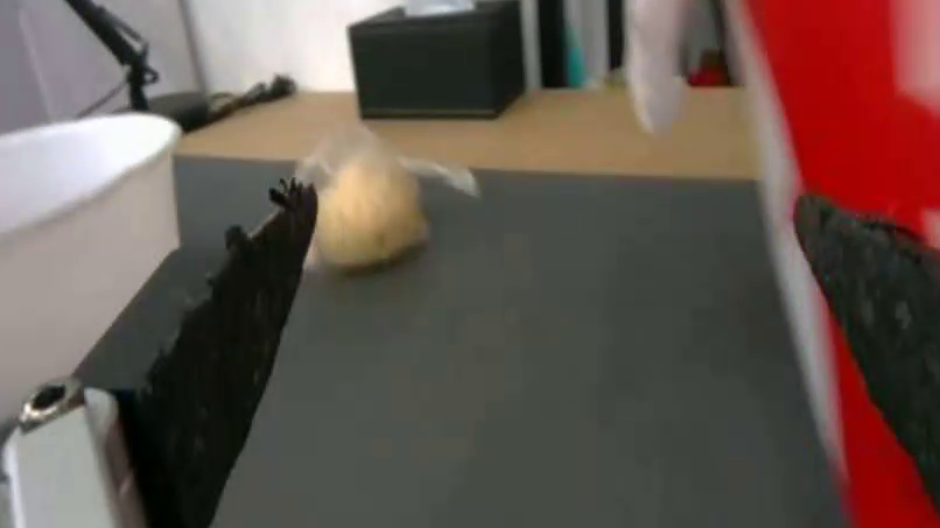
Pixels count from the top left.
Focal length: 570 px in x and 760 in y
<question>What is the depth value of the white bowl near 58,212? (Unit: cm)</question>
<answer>31.0 centimeters</answer>
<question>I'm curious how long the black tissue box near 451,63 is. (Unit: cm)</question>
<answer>22.3 centimeters</answer>
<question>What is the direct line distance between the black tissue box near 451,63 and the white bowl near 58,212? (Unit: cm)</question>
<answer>45.4 centimeters</answer>
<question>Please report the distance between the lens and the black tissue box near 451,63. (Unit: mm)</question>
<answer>705 millimeters</answer>
